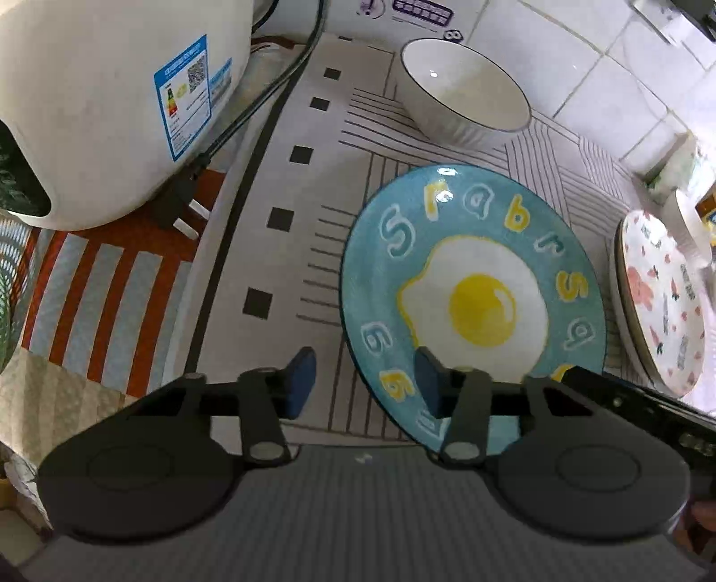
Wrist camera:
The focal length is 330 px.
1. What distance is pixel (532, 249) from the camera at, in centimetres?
24.1 centimetres
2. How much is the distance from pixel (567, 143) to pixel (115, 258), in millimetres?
474 millimetres
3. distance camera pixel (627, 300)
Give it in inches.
8.5 inches
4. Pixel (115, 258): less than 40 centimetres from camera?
yes
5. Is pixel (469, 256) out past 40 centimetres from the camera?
no
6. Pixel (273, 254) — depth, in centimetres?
20.3 centimetres
